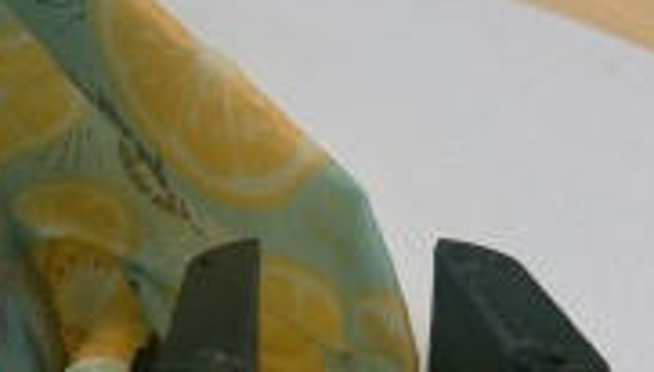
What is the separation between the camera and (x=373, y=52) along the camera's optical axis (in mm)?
388

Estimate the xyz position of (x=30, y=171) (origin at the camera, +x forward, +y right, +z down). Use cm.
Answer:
(15.4, -5.9, -0.3)

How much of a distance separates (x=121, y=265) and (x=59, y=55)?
4.4cm

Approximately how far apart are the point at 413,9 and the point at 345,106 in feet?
0.29

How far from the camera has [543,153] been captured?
1.071 feet

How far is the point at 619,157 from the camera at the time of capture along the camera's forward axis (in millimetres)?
323

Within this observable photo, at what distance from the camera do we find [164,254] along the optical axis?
152 mm

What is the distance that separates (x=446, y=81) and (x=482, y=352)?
29.5cm

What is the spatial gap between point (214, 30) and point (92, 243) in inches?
10.52

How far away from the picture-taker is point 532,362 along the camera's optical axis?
0.07m

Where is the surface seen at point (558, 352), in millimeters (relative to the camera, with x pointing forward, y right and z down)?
(76, 22, 16)

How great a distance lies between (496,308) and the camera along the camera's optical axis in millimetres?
85

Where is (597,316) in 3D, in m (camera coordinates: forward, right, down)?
(0.263, 0.089, 0.044)

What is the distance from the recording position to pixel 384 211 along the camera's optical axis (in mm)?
305

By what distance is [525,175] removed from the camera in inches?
12.51

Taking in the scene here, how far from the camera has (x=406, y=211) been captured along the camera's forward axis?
0.997 feet
